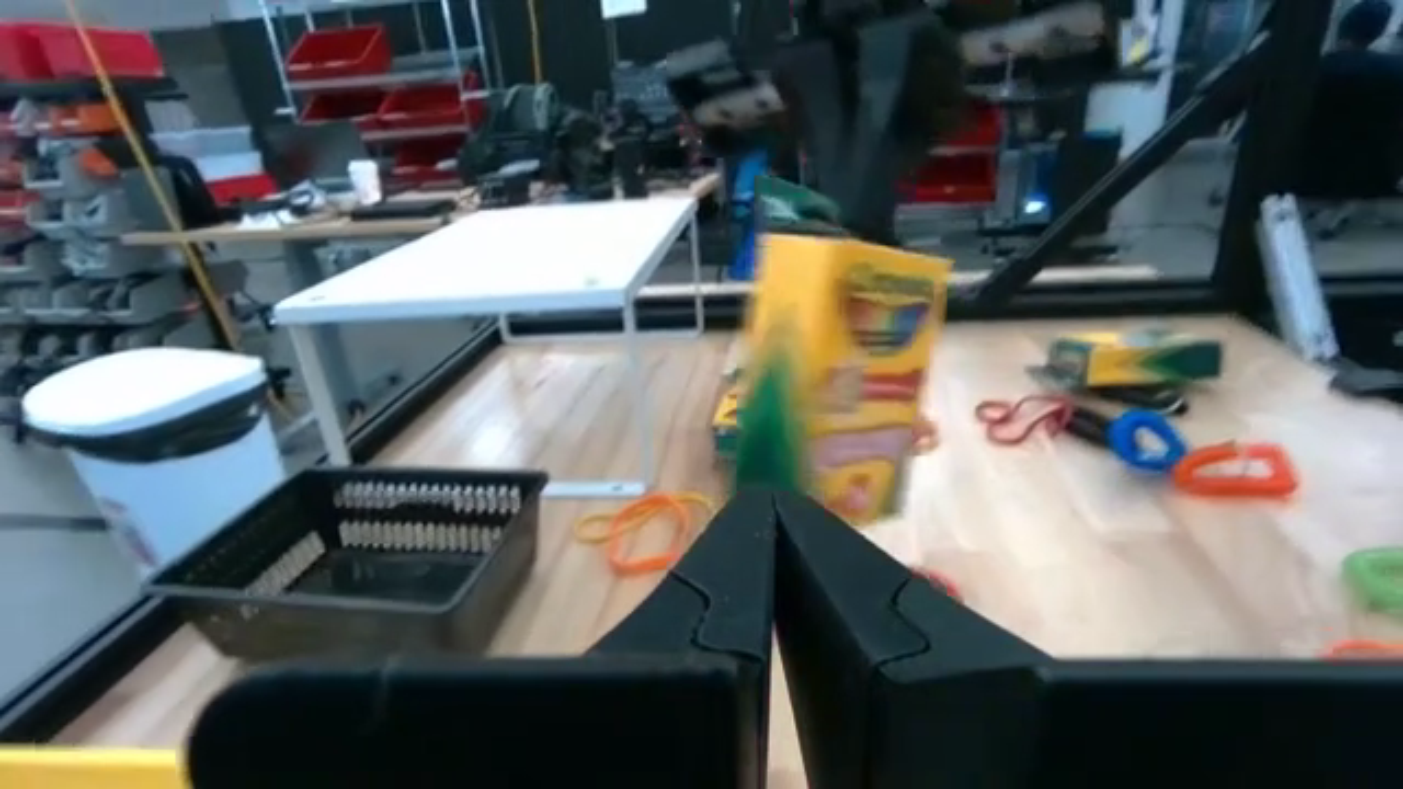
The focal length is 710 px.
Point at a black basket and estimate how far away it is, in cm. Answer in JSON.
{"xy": [373, 566], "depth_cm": 40.3}
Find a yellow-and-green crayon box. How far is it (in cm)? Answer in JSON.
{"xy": [849, 294], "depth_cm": 21.5}
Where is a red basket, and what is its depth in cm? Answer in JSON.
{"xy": [334, 53], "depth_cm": 359.2}
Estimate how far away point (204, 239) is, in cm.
212.2
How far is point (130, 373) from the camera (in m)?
1.428
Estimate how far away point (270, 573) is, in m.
0.375
